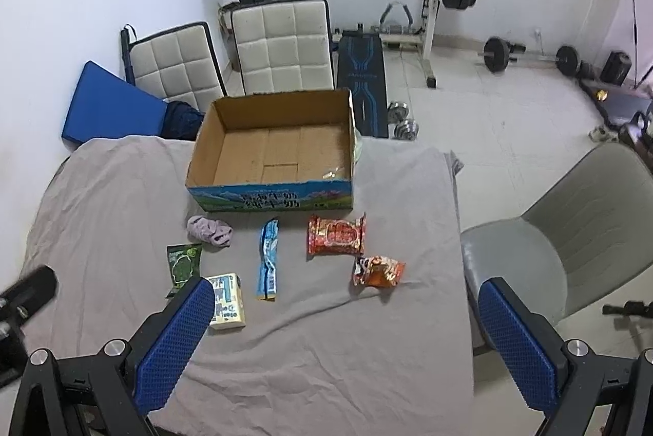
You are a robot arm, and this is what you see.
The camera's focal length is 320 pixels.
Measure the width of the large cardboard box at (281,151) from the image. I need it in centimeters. 35.7 cm
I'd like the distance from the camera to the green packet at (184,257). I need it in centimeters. 54.7 cm
